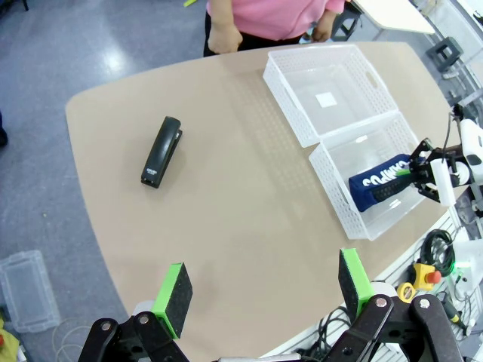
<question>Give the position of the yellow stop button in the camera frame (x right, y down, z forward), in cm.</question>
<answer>(53.1, 27.6, 64.9)</answer>
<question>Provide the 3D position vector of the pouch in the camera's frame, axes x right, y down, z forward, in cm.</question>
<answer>(26.9, -0.7, 49.7)</answer>
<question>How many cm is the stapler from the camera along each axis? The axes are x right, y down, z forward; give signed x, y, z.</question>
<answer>(-13.1, -5.5, 43.1)</answer>
